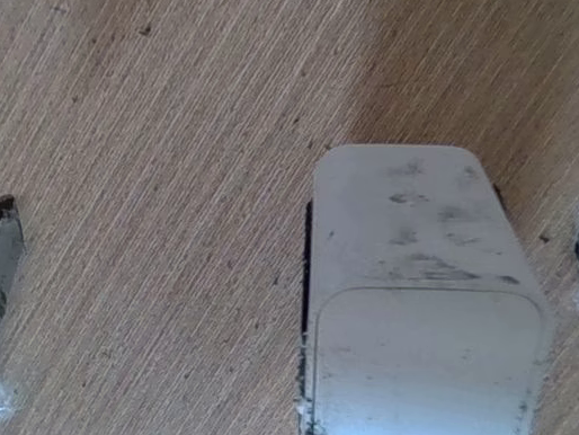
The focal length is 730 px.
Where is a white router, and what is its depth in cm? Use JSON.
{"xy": [426, 312], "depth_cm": 8.3}
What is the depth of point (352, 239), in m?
0.091
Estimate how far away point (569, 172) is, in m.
0.139
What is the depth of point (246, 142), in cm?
14.4
